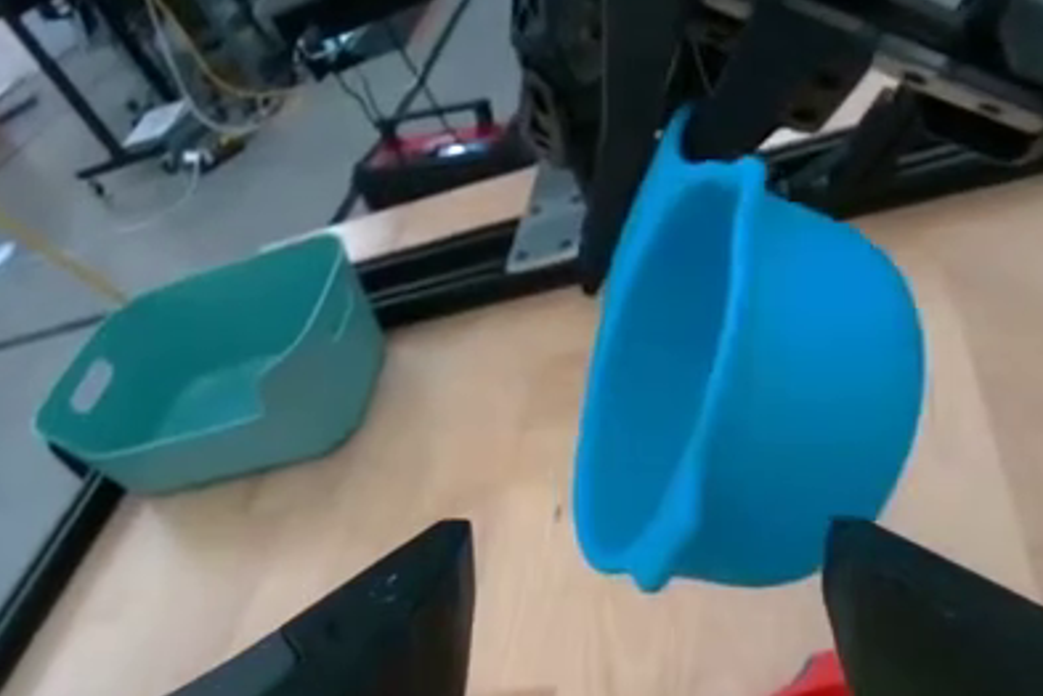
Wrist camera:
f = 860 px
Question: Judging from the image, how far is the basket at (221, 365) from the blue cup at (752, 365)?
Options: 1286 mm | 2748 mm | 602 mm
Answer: 602 mm

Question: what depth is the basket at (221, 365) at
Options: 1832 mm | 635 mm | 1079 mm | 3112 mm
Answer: 635 mm

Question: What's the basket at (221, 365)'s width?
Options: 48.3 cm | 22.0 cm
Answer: 22.0 cm

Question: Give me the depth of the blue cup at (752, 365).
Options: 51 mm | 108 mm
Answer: 108 mm

